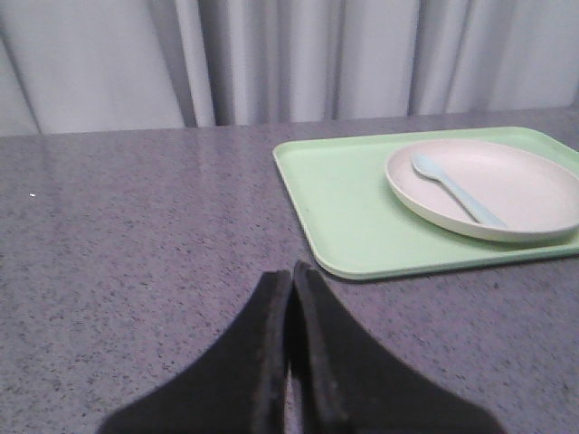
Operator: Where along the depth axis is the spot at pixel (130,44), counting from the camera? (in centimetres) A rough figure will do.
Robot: ~58 centimetres
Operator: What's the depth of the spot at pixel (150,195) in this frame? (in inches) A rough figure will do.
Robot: ~19 inches
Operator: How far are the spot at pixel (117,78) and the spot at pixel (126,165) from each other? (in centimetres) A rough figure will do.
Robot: ~14 centimetres
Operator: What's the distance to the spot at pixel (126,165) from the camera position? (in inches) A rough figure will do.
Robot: ~21 inches
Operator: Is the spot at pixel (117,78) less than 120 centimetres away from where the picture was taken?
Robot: Yes
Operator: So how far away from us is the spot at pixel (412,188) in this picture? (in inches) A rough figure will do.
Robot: ~19 inches
